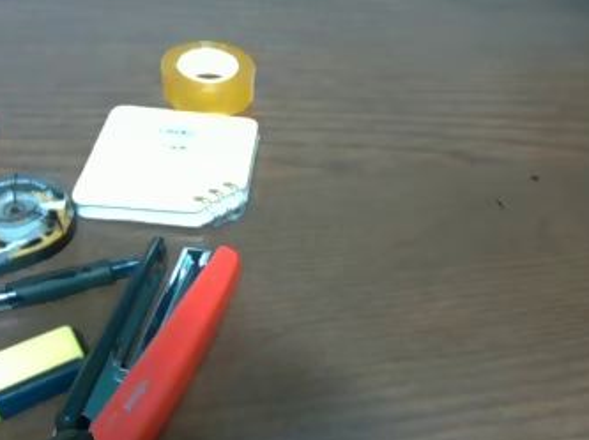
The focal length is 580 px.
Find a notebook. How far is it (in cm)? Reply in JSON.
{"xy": [170, 163], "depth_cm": 29.2}
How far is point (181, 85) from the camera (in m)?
0.329
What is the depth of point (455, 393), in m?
0.249
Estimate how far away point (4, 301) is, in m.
0.234
